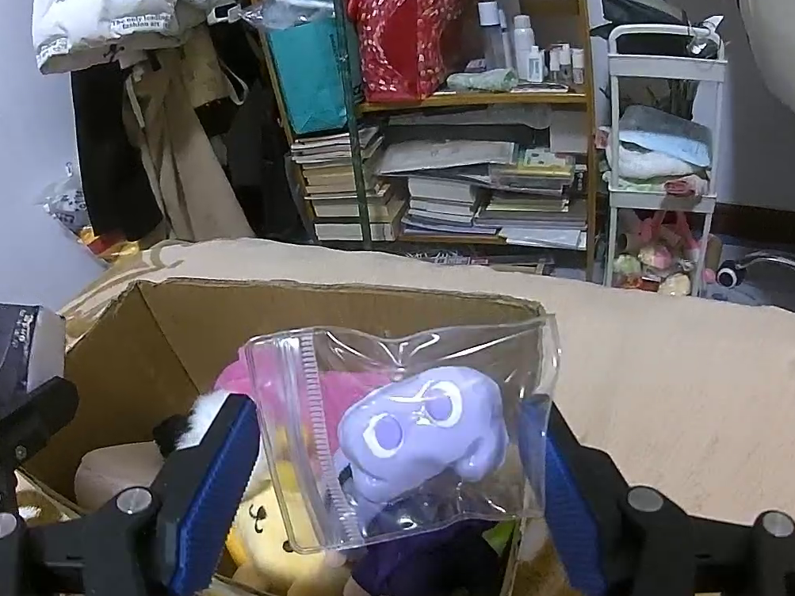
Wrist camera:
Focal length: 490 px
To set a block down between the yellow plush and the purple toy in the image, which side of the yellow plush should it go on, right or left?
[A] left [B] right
[B] right
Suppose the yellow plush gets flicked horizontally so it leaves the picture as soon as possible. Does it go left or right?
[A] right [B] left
[B] left
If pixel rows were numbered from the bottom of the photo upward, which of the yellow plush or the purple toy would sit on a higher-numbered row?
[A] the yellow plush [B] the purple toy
[B] the purple toy
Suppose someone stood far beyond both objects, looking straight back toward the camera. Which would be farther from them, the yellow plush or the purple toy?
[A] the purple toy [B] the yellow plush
[A] the purple toy
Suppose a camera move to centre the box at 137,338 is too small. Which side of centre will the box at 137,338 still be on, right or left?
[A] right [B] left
[B] left
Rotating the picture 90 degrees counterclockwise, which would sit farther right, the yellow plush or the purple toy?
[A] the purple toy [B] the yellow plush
[B] the yellow plush
